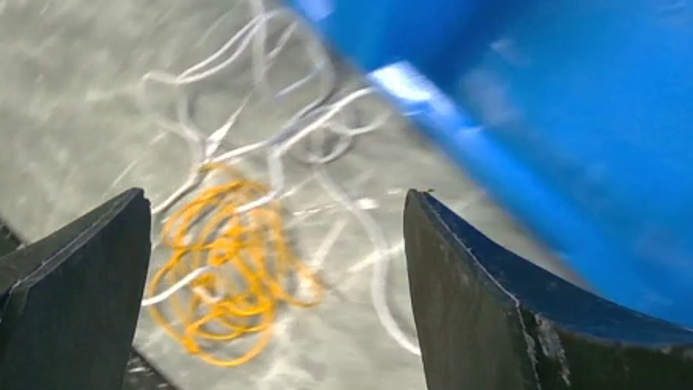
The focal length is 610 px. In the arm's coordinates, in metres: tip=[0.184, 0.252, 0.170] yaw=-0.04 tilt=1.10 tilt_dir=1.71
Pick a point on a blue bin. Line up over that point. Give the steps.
Blue bin: at (575, 21)
Going straight down, the gripper lands at: (398, 225)
Error right in the picture ~ 0.084 m
Error up in the picture ~ 0.091 m
Picture right, in the arm's axes = (cos(yaw), sin(yaw)) = (cos(-0.04), sin(-0.04)) = (0.999, -0.040)
Picture up, in the arm's axes = (-sin(yaw), cos(yaw)) = (0.040, 0.999)
Move = error right * picture right + error up * picture up = 0.084 * (0.999, -0.040) + 0.091 * (0.040, 0.999) = (0.088, 0.088) m
New position = tip + move = (0.184, 0.252) + (0.088, 0.088) = (0.272, 0.340) m
Length of the move = sqrt(0.088**2 + 0.088**2) = 0.124 m
Already lined up (within 0.02 m)? 0.124 >= 0.02, so no
